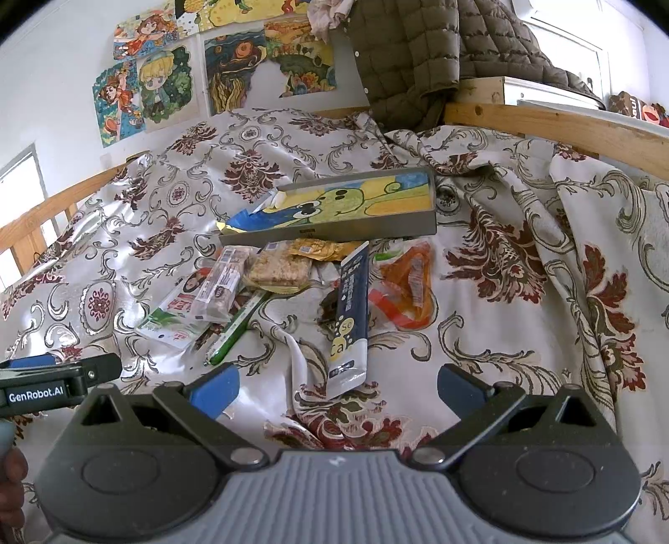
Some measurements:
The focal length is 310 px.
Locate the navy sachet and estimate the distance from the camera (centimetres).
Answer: (351, 317), 27.0cm
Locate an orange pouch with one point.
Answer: (408, 289)
